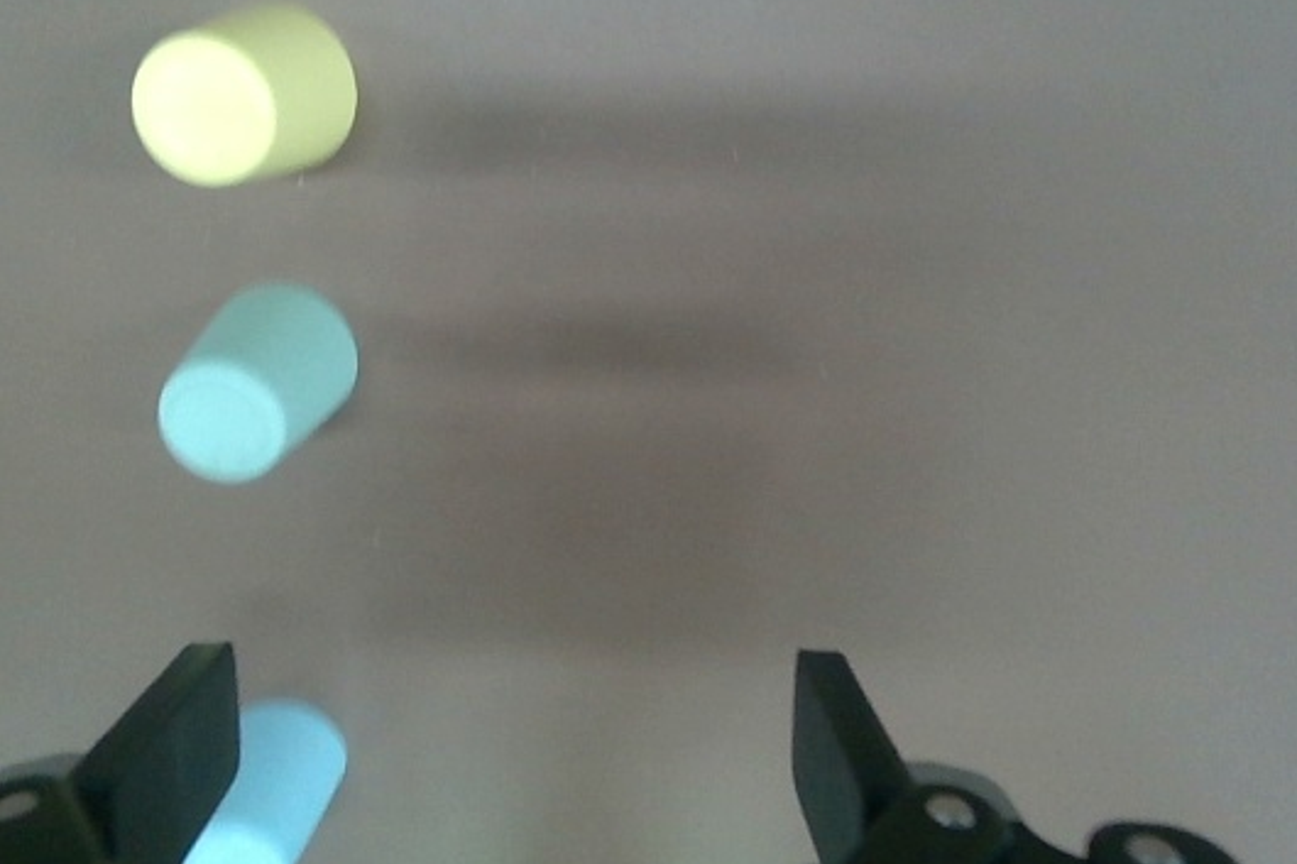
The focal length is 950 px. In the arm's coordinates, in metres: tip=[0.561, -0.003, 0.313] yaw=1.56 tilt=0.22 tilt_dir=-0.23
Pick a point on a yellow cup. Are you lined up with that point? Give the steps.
Yellow cup: at (248, 96)
Where the gripper would land: (589, 242)
Gap right in the image ≈ -0.125 m
Gap up in the image ≈ 0.077 m
Image right, in the arm's axes = (cos(yaw), sin(yaw)) = (cos(1.56), sin(1.56)) = (0.011, 1.000)
Image up, in the arm's axes = (-sin(yaw), cos(yaw)) = (-1.000, 0.011)
Move = gap right * image right + gap up * image up = -0.125 * (0.011, 1.000) + 0.077 * (-1.000, 0.011) = (-0.078, -0.124) m
Target = tip + move = (0.561, -0.003) + (-0.078, -0.124) = (0.483, -0.127) m
Length of the move = sqrt((-0.078)^2 + (-0.124)^2) = 0.146 m
Lined up (within 0.02 m)? 0.146 >= 0.02, so no
